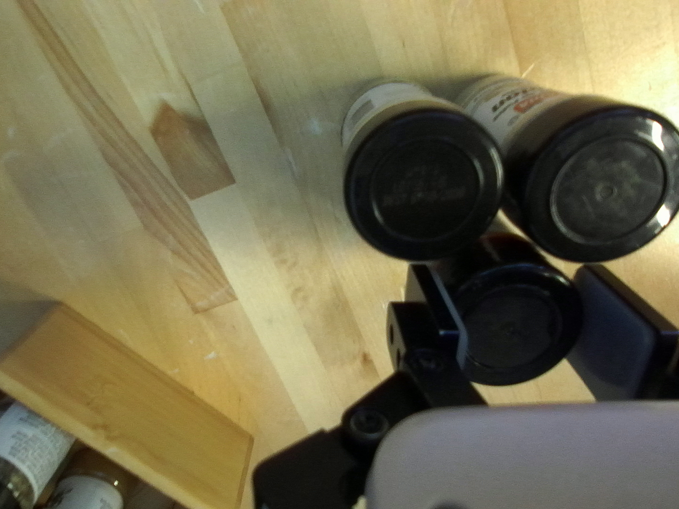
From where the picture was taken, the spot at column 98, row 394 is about 25 centimetres away.
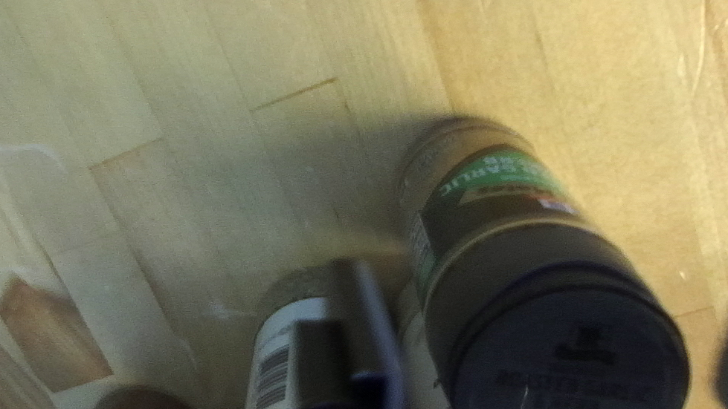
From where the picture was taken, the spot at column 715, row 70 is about 24 centimetres away.
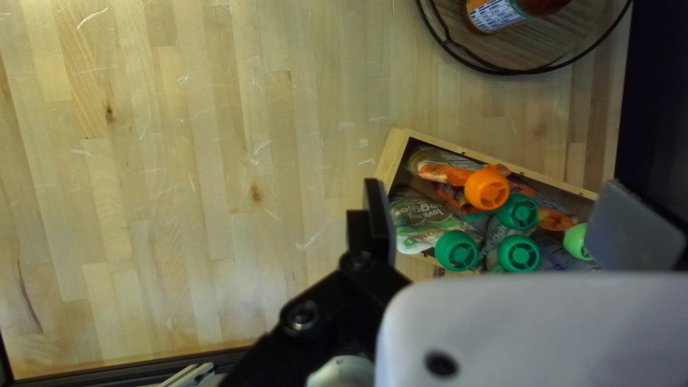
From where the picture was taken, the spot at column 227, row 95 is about 41 centimetres away.
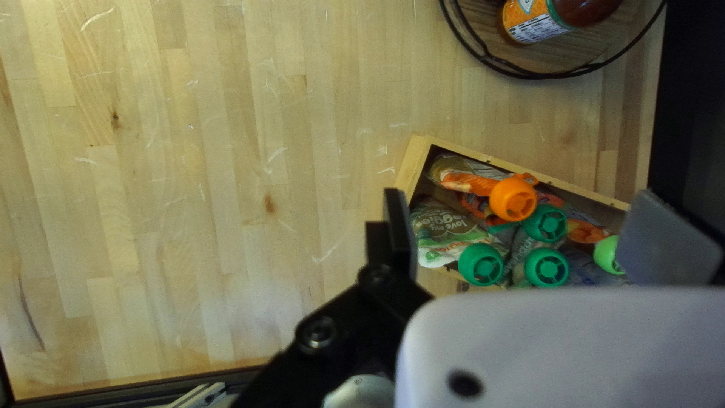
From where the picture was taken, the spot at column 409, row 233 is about 13 centimetres away.
